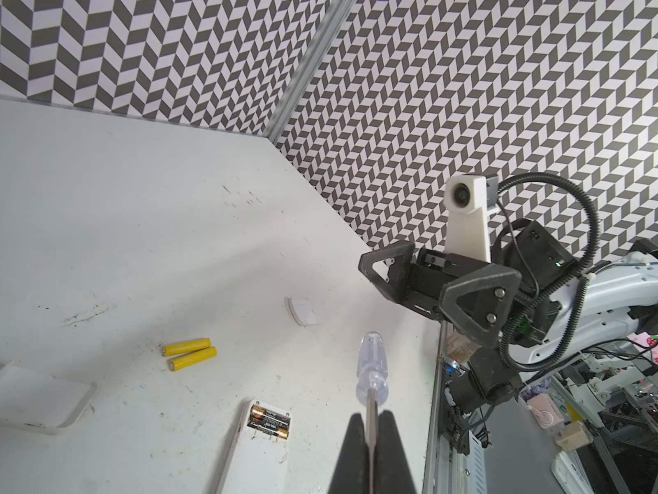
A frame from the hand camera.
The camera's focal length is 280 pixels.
Is the spot at pixel [361, 422] or is the spot at pixel [286, 186] the farther one from the camera? Tell me briefly.
Answer:
The spot at pixel [286, 186] is more distant.
Camera distance of the spot at pixel [134, 186] (metres)? Tell me briefly.
Answer:
That's 0.428 meters.
Find the distance between the spot at pixel [493, 332] and the camera. Give it in metres. Tell me briefly.
Answer:
Somewhere near 0.225 meters.
Say the depth of the spot at pixel [251, 270]. Give it in metres. Tell me briefly.
Answer:
The depth is 0.446 meters.
From the spot at pixel [286, 186], how far is the spot at pixel [233, 201] (metres)? Tell me briefly.
Answer:
Roughly 0.202 meters in a straight line.
depth of the spot at pixel [493, 18]
Give it in metres. Tell me briefly.
Answer:
Maybe 0.608 meters.
